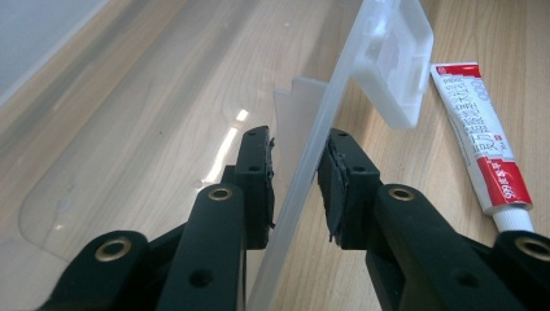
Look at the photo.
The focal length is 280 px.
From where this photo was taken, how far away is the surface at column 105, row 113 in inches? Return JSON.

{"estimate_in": 8.4}

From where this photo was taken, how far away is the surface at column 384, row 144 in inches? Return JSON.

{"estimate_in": 7.4}

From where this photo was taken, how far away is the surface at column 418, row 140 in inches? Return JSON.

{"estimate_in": 7.4}

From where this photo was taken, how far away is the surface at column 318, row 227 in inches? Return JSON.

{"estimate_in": 6.5}

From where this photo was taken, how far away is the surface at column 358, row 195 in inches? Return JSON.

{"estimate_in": 3.2}

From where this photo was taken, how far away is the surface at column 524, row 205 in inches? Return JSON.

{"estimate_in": 5.8}

